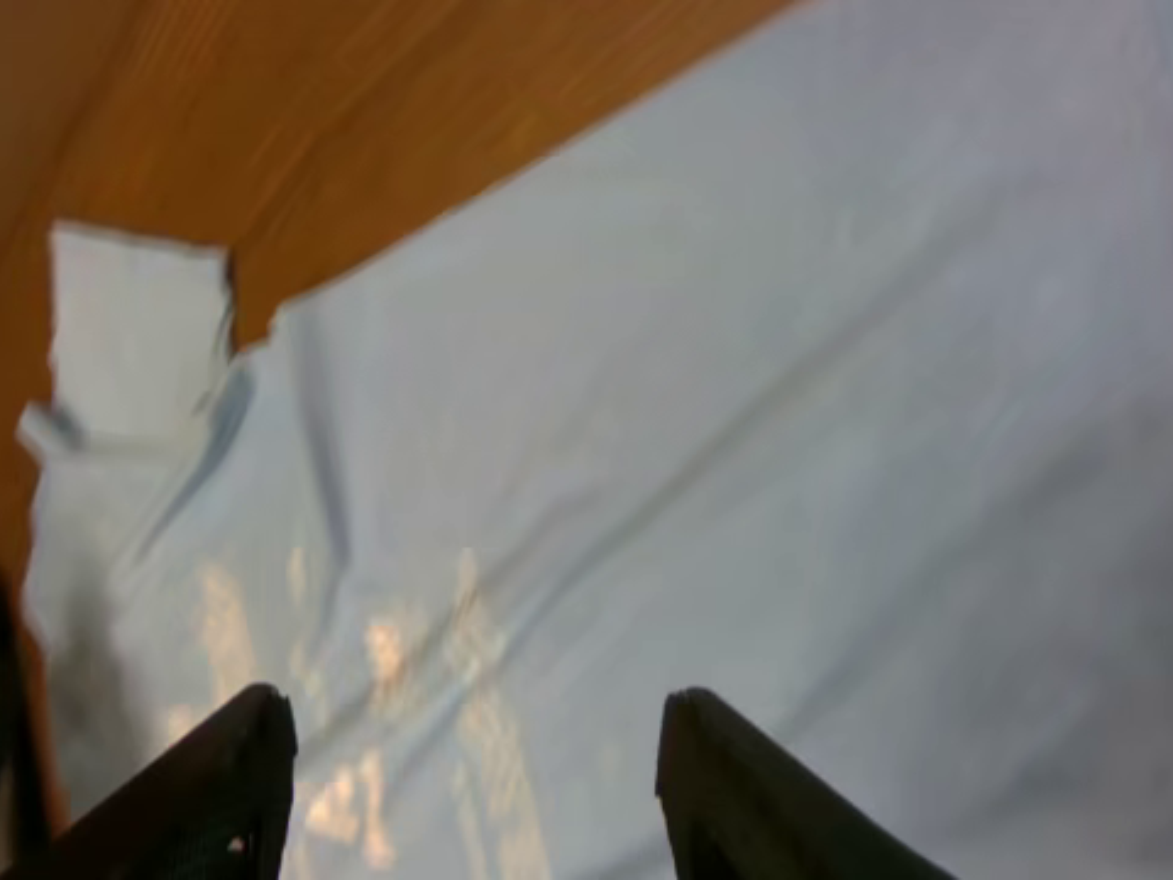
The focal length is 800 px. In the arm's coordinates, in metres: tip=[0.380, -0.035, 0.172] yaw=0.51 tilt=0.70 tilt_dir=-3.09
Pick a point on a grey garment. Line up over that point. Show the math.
Grey garment: at (771, 424)
Where the gripper would land: (838, 490)
Gap right in the picture ≈ -0.022 m
Gap up in the picture ≈ 0.019 m
Picture right, in the arm's axes = (cos(yaw), sin(yaw)) = (cos(0.51), sin(0.51)) = (0.873, 0.488)
Picture up, in the arm's axes = (-sin(yaw), cos(yaw)) = (-0.488, 0.873)
Move = gap right × picture right + gap up × picture up = -0.022 × (0.873, 0.488) + 0.019 × (-0.488, 0.873) = (-0.028, 0.006) m
New position = tip + move = (0.380, -0.035) + (-0.028, 0.006) = (0.352, -0.029) m
Distance to move = √((-0.028)² + 0.006²) = 0.029 m
Lined up before the move (within 0.02 m)? 0.029 ≥ 0.02, so no
